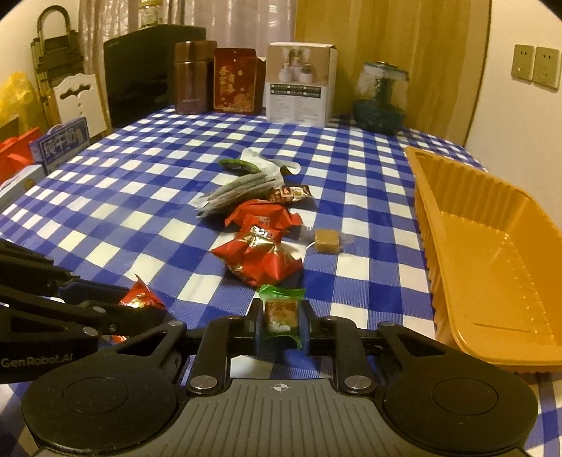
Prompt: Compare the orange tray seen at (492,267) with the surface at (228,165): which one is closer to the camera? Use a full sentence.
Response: Between the orange tray seen at (492,267) and the surface at (228,165), the lens is nearest to the orange tray seen at (492,267).

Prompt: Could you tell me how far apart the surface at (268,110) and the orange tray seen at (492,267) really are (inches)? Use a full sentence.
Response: Measured in 3D, the distance from the surface at (268,110) to the orange tray seen at (492,267) is 20.3in.

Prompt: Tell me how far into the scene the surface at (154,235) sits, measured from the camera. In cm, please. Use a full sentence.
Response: The surface at (154,235) is at a depth of 23.2cm.

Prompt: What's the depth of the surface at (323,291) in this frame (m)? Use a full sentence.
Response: Along the camera's viewing axis, the surface at (323,291) is 0.191m out.

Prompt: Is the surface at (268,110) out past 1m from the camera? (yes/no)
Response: No.

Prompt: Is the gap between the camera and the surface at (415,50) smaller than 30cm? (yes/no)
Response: No.

